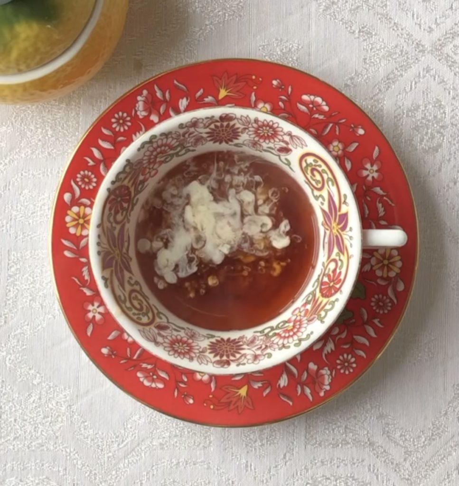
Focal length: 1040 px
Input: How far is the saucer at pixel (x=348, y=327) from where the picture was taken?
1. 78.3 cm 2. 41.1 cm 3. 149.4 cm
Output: 2.
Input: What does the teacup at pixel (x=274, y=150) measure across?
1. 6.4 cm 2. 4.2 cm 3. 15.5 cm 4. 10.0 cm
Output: 4.
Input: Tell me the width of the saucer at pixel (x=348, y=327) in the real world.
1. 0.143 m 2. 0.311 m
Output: 1.
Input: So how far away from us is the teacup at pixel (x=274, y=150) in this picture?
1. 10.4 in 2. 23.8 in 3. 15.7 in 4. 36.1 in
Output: 3.
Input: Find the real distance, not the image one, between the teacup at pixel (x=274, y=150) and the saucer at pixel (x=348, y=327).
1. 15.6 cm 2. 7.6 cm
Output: 2.
